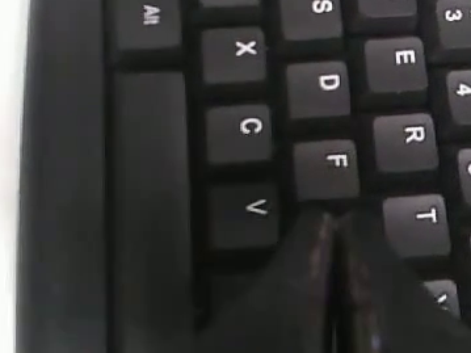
I need the approach-axis distance from the fingertips to the keyboard at pixel <293, 15>. In mm, please. Return JSON. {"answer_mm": 52}
What move in the plane at right angles to the fingers makes the tool tip face the keyboard at pixel <293, 15> head-on? In mm, please. Return JSON. Positive means left and up. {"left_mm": 9, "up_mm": 41}
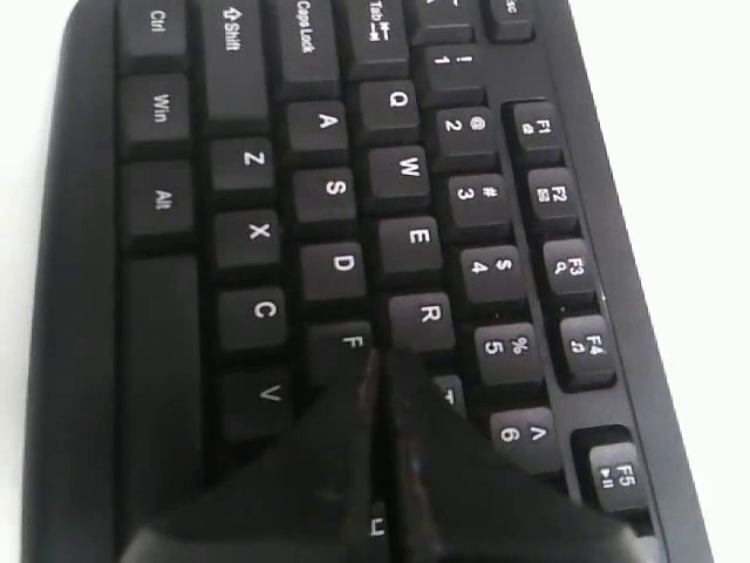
I need the approach-axis distance from the fingertips to the keyboard at pixel <298, 187>. In mm, please. Return JSON. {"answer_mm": 36}
What move in the plane at right angles to the fingers makes the tool tip face the keyboard at pixel <298, 187> head-on? In mm, please. Return JSON. Count left and up as positive. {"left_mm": 20, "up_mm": 41}
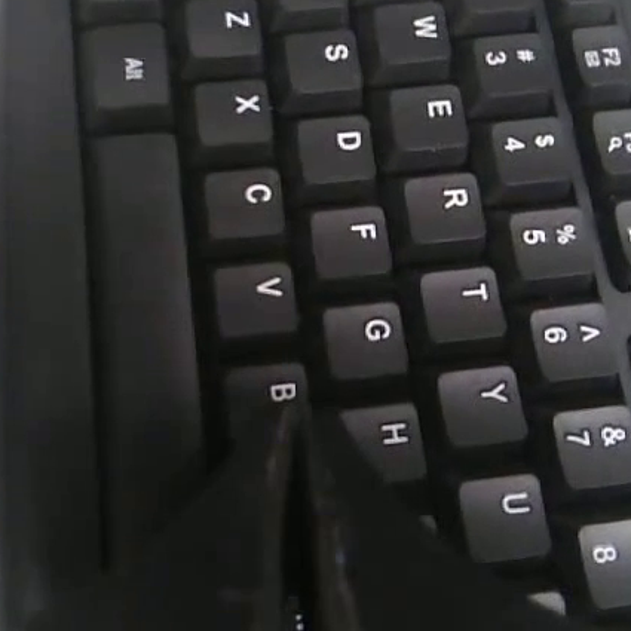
I need the approach-axis distance from the fingertips to the keyboard at pixel <404, 199>. In mm, please. Return JSON. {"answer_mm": 37}
What move in the plane at right angles to the fingers makes the tool tip face the keyboard at pixel <404, 199> head-on? In mm, please. Return JSON. Count left and up as positive. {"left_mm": -21, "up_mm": 42}
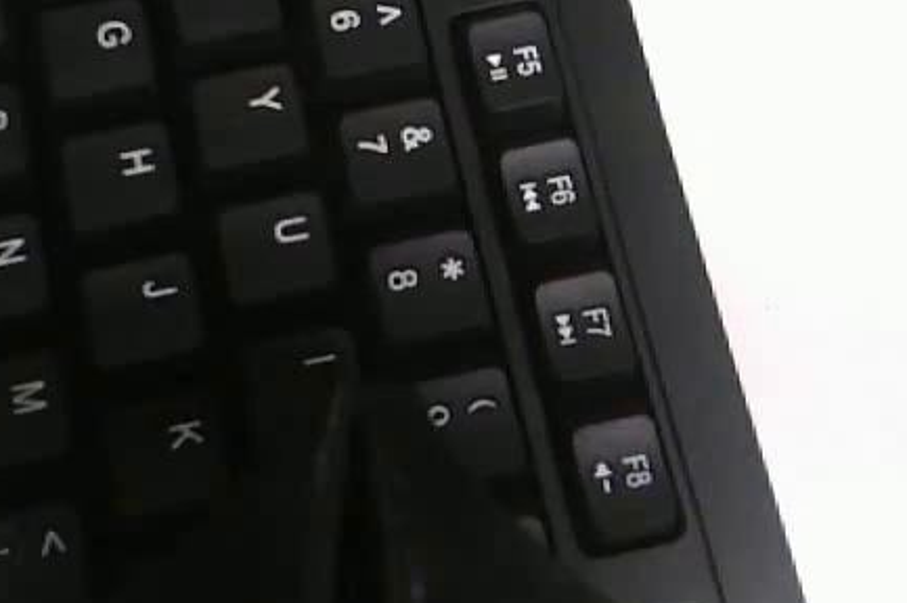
I need the approach-axis distance from the fingertips to the keyboard at pixel <164, 74>. In mm, please. Return JSON. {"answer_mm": 43}
What move in the plane at right angles to the fingers makes the tool tip face the keyboard at pixel <164, 74> head-on? In mm, please. Return JSON. Positive means left and up. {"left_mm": 26, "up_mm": 42}
